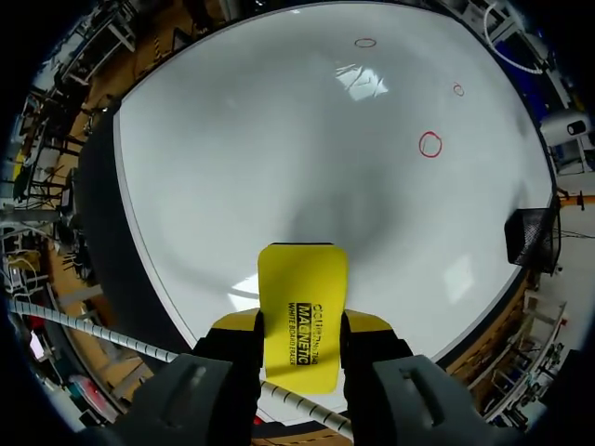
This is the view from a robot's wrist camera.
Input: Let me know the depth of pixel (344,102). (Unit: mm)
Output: 171 millimetres.
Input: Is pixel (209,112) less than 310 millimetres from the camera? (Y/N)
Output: Y.
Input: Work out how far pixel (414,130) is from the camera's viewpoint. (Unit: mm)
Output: 172 millimetres.
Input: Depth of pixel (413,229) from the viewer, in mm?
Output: 174 millimetres.
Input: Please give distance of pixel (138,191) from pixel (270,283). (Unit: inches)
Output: 8.3 inches.
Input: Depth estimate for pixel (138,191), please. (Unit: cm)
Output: 17.2 centimetres.
